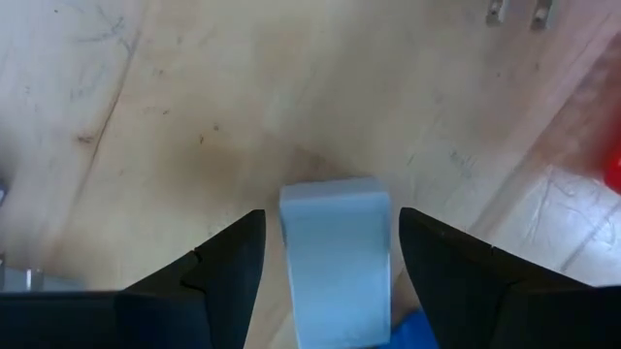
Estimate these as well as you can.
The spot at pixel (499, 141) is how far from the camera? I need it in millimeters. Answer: 113 mm
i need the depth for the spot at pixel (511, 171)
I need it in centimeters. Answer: 11.6 cm
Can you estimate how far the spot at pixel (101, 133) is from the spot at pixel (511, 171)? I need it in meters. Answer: 0.148 m
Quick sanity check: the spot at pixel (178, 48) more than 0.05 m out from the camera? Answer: yes
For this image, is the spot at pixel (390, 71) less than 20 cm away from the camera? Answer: yes
